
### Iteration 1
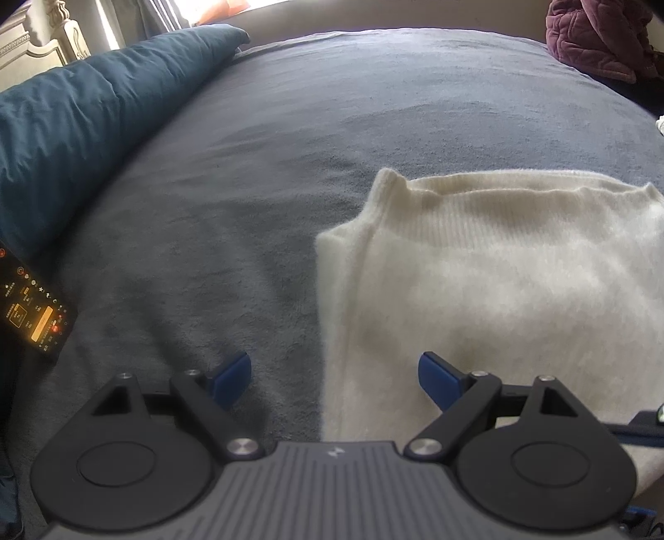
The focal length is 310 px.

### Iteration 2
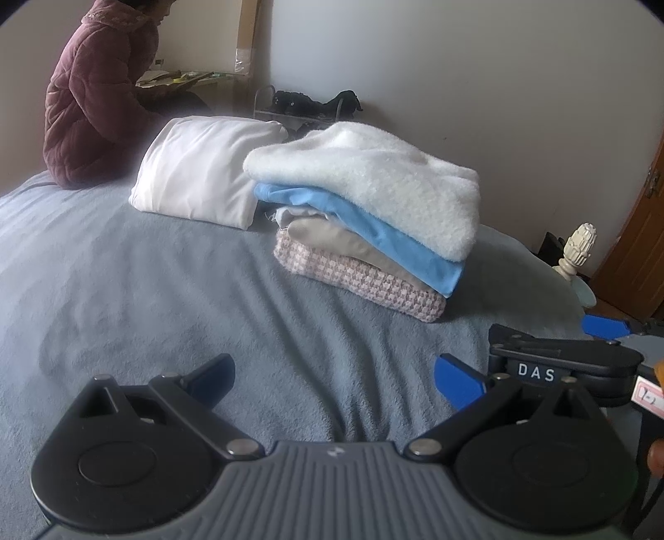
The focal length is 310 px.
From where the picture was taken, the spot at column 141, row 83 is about 1.203 m away.
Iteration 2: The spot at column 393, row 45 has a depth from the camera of 1.206 m.
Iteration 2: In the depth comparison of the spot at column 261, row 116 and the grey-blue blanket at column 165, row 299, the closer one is the grey-blue blanket at column 165, row 299.
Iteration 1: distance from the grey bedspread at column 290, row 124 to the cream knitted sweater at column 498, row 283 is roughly 0.347 m
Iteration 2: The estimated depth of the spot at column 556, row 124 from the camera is 1.186 m.
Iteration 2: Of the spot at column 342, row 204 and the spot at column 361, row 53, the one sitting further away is the spot at column 361, row 53.
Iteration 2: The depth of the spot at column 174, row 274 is 0.405 m.
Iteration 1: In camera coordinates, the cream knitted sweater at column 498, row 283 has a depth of 0.183 m.
